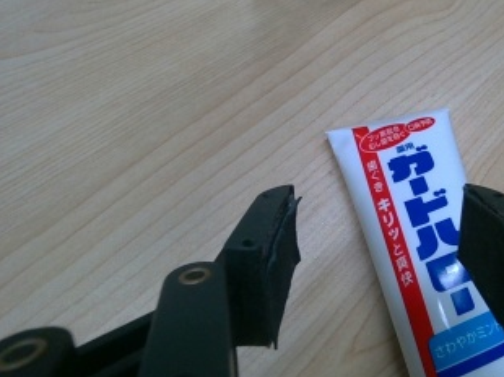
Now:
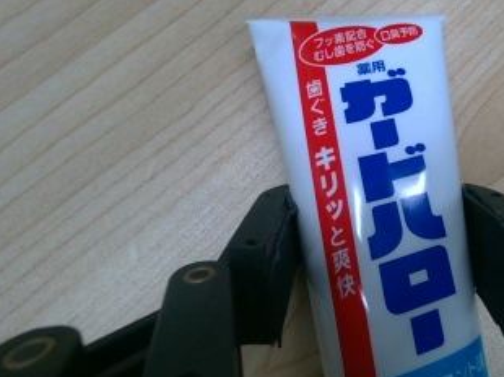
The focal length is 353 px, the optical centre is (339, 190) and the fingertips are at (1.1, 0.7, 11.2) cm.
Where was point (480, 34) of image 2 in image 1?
[483, 122]
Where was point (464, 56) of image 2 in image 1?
[474, 136]
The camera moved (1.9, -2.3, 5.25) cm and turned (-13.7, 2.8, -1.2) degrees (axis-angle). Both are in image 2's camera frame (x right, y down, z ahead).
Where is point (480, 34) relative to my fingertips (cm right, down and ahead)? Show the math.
In image 1: (483, 122)
Lens distortion: small
Corrected for the turn = (483, 122) rotated by (13.7, -2.8, 1.2) degrees = (476, 34)
Disparity in x = 476 − 480 = -4 px, too small to triangulate
Depth by eye ≈ 11.9 cm
Right of the camera = (x − centre x) × depth / focal length = (480 − 339) × 11.9 / 353 = 4.8 cm
Down from the camera = (y − centre y) × depth / focal length = (34 − 190) × 11.9 / 353 = -5.3 cm
From the fingertips = (right, down, depth) − fingertips = (4.8, -5.3, 11.9) − (1.1, 0.7, 11.2) = (3.7, -6.0, 0.7) cm
If I closed now, would that point be between the fingertips? no
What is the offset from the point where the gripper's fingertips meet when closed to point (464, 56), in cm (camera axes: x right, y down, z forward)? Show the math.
In image 1: (474, 136)
Lens distortion: small
Corrected for the turn = (474, 136) rotated by (13.7, -2.8, 1.2) degrees = (465, 49)
Disparity in y = 49 − 56 = -7 px, too small to triangulate
Depth by eye ≈ 11.8 cm
Right of the camera = (x − centre x) × depth / focal length = (464 − 339) × 11.8 / 353 = 4.2 cm
Down from the camera = (y − centre y) × depth / focal length = (56 − 190) × 11.8 / 353 = -4.5 cm
From the fingertips = (right, down, depth) − fingertips = (4.2, -4.5, 11.8) − (1.1, 0.7, 11.2) = (3.1, -5.2, 0.6) cm
If I closed now, would that point be between the fingertips? no
